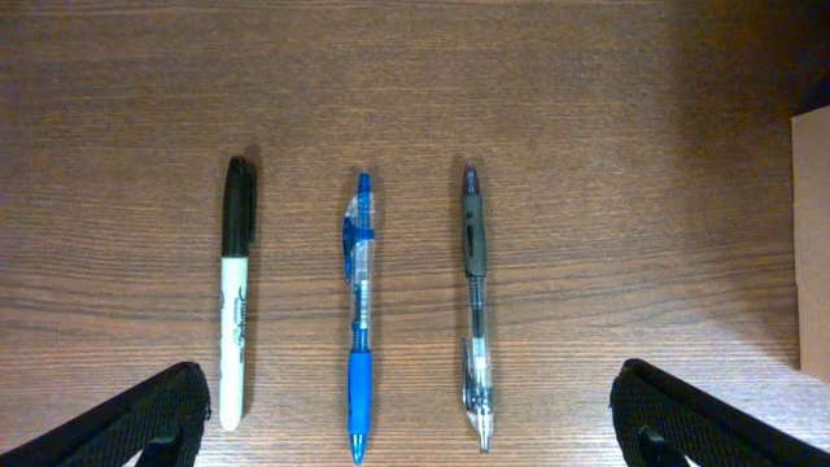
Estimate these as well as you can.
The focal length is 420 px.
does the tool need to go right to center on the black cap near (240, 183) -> no
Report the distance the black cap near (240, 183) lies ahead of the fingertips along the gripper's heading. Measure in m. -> 0.127 metres
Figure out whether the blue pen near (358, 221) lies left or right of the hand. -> left
